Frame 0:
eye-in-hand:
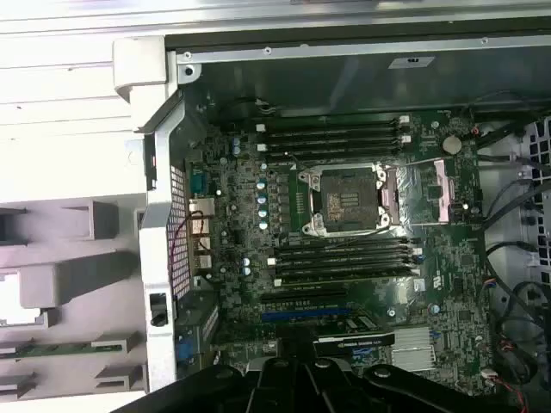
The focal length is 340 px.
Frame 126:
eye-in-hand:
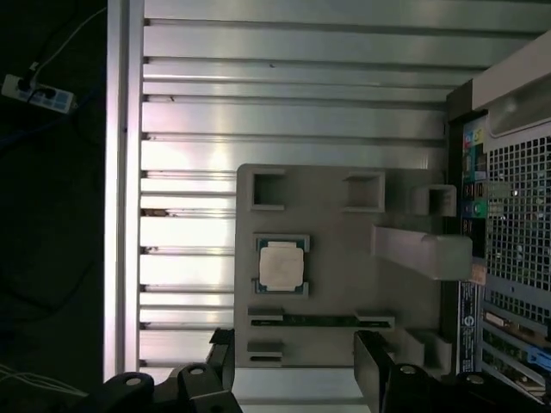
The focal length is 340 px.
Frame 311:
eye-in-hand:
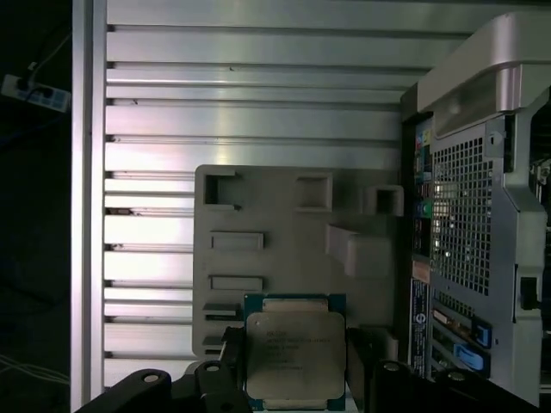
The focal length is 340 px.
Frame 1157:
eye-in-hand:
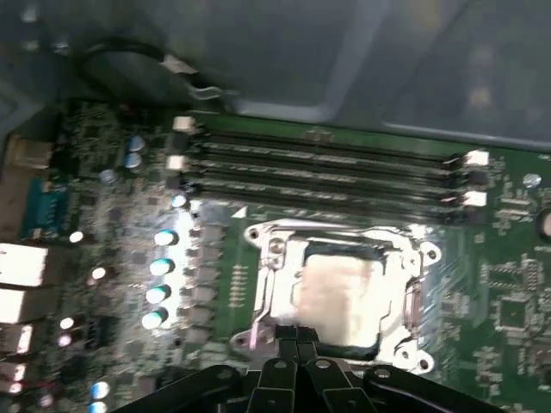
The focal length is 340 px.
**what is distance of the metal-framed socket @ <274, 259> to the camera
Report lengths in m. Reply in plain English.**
From the lens, the metal-framed socket @ <274, 259> is about 0.176 m away.

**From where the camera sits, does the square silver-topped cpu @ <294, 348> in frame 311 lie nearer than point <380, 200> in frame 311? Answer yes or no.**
yes

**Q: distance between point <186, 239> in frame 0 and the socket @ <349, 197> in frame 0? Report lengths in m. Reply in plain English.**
The 3D distance between point <186, 239> in frame 0 and the socket @ <349, 197> in frame 0 comes to 0.171 m.

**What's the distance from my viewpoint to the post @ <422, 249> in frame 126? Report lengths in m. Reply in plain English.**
The photo places the post @ <422, 249> in frame 126 at a depth of 0.230 m.

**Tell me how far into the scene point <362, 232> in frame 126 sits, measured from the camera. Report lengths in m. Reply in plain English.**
In camera coordinates, point <362, 232> in frame 126 has a depth of 0.352 m.

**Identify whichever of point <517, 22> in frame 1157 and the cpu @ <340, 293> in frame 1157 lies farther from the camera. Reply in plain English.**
Between point <517, 22> in frame 1157 and the cpu @ <340, 293> in frame 1157, the greater distance from the camera belongs to the cpu @ <340, 293> in frame 1157.

